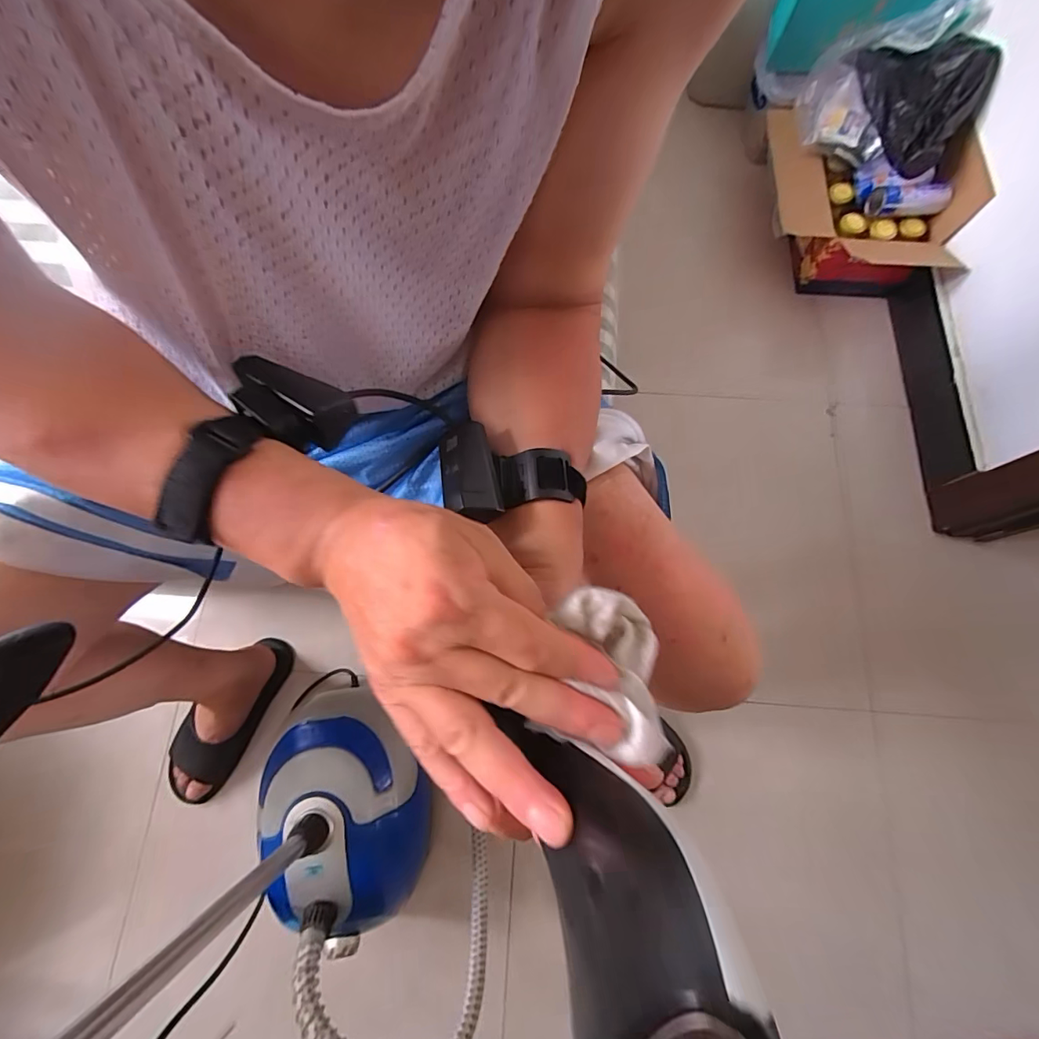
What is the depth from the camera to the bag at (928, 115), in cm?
98.7
